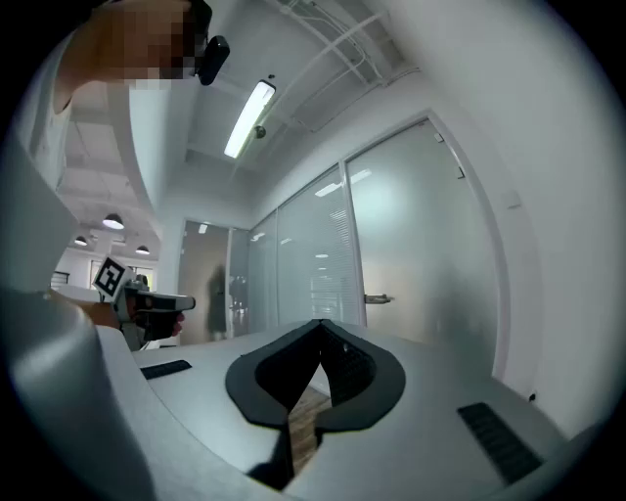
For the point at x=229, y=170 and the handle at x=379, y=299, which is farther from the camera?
point at x=229, y=170

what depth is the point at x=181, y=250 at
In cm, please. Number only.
207.1

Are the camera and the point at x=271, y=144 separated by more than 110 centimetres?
yes

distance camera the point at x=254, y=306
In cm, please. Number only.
242.3

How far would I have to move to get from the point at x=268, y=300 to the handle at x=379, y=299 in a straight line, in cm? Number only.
165.3

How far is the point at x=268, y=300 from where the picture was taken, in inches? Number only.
82.0

